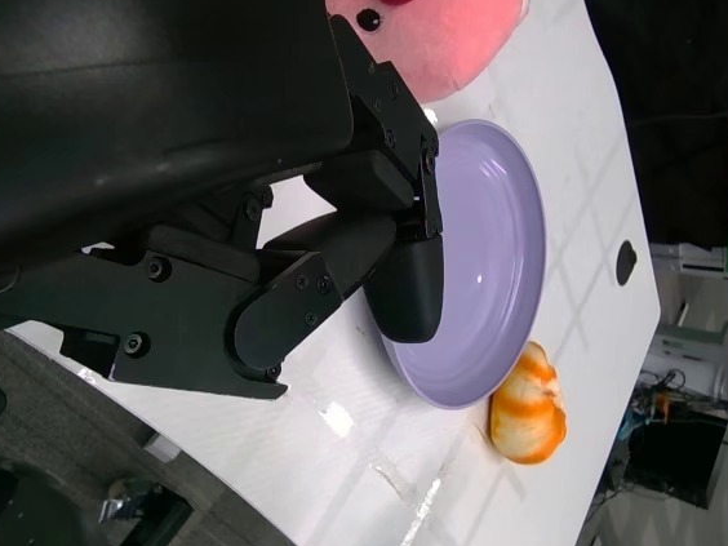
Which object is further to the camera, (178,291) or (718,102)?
(718,102)

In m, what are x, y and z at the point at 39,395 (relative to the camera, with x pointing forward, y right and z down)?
(0.803, -0.518, 0.196)

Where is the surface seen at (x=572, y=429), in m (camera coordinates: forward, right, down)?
(0.598, 0.246, 0.185)

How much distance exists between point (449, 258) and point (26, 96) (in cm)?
33.8

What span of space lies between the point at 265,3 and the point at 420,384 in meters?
0.302

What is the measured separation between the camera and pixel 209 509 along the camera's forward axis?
3.443 feet

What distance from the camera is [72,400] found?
84.0 cm

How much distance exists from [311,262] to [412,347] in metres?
0.256

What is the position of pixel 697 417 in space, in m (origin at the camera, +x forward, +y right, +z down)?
(2.656, 1.753, 0.761)

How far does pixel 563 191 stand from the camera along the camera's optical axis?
516 millimetres

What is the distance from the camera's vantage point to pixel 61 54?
56mm

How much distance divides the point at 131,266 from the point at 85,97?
30 millimetres

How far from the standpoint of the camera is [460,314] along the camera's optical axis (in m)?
0.396

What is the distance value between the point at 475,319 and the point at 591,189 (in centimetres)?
26.1

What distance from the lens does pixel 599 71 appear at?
552mm

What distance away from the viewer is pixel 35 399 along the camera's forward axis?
2.626ft

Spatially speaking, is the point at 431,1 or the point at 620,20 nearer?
the point at 431,1

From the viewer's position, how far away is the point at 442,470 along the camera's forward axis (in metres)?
0.407

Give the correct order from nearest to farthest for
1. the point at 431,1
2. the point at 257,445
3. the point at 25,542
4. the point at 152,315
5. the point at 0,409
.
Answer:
the point at 152,315
the point at 431,1
the point at 257,445
the point at 25,542
the point at 0,409

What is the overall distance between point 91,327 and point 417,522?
1.228 feet

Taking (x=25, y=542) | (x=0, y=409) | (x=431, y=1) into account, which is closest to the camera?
(x=431, y=1)

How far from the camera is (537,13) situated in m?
0.439
